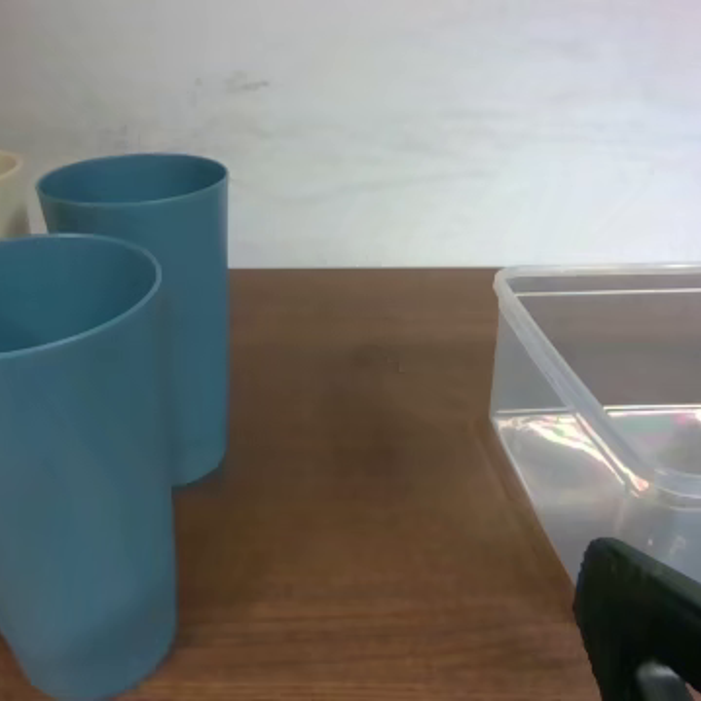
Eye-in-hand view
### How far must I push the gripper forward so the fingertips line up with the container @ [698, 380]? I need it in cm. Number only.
28.5

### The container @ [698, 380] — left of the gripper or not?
Nope

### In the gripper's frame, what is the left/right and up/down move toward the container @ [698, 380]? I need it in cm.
right 26.9 / down 12.3

